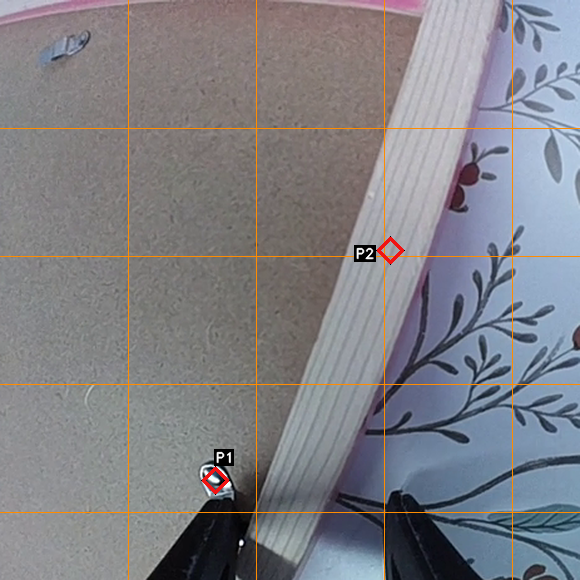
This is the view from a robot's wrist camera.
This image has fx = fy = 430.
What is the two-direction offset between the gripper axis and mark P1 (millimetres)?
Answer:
24 to the left, 1 up
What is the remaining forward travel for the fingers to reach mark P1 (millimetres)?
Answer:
10
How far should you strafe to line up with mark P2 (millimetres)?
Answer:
16 to the right
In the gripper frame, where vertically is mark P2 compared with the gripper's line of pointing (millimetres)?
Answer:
59 up
